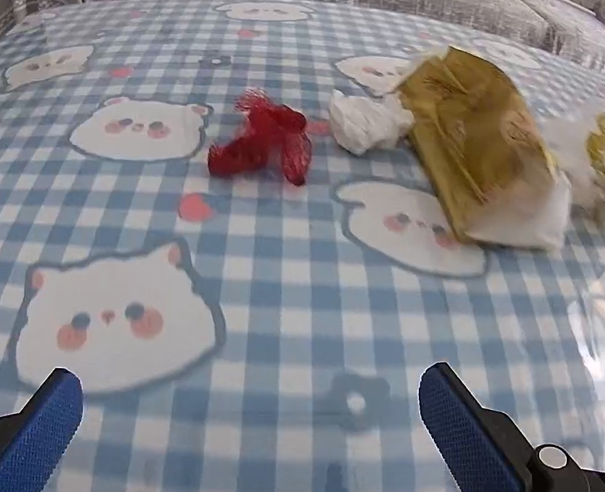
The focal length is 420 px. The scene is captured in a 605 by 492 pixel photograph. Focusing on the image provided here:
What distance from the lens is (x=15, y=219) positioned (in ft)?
0.705

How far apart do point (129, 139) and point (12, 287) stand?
0.440 feet

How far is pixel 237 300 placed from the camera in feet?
0.662

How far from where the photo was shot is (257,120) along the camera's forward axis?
0.253 meters

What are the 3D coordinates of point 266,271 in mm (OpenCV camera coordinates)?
(-18, 13, 215)

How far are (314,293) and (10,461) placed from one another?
0.536ft

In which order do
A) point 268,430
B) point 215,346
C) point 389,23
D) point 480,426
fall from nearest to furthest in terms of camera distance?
point 480,426, point 268,430, point 215,346, point 389,23

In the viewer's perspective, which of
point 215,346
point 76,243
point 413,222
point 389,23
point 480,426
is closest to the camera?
point 480,426

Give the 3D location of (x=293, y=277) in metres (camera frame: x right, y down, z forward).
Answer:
(-0.005, 0.016, 0.215)

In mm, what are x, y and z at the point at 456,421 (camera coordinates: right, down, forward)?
(39, 42, 92)

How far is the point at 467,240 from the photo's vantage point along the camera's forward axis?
249 millimetres

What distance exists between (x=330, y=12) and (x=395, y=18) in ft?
0.302

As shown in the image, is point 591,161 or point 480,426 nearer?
point 480,426

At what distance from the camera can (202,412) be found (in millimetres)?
164

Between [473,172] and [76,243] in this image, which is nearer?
[76,243]

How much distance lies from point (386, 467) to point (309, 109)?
25.7 centimetres

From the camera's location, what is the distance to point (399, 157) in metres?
0.293

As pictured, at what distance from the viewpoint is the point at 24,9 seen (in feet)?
2.677

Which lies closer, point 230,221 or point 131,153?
point 230,221

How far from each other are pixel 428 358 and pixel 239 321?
0.308 ft

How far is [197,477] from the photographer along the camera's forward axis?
146 millimetres

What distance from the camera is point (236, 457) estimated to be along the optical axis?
154mm

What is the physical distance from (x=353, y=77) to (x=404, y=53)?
10.7cm
